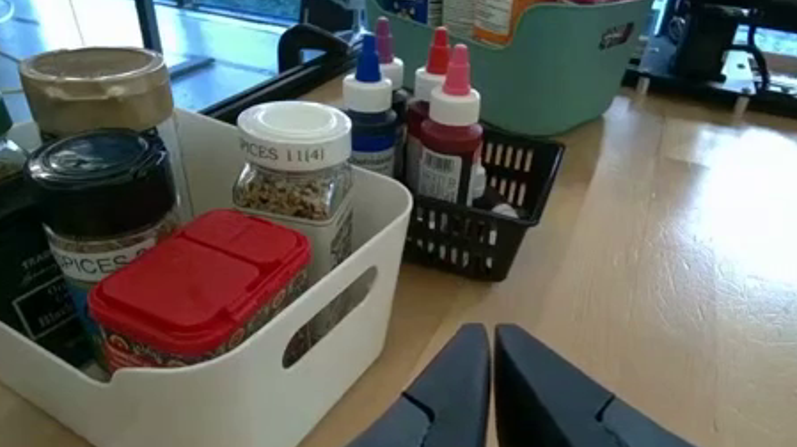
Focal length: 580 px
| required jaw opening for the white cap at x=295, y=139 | 4.2 cm |
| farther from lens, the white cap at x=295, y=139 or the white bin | The white cap |
